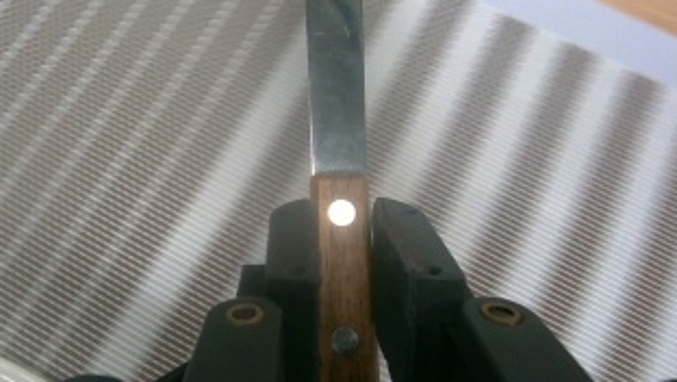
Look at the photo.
- Pixel (90,118) — depth, in centimeters?
= 14
- is the camera less than 10 centimeters away from pixel (135,9)
= Nope
- Camera-to-pixel (181,55) range, in centimeters?
= 15
- Work out how far the striped placemat at pixel (59,116) is from the camera's viewpoint. Use centimeters.
= 14
- Need to know the nearer one: pixel (448,281) or pixel (584,142).
= pixel (448,281)
- Given pixel (296,255) and pixel (671,255), return the one farther from the camera.
= pixel (671,255)
- Distance between the striped placemat at pixel (59,116) and pixel (448,281) please
Use centimeters.
= 13
- dist pixel (181,55) to pixel (135,9), in centimeters?
= 2
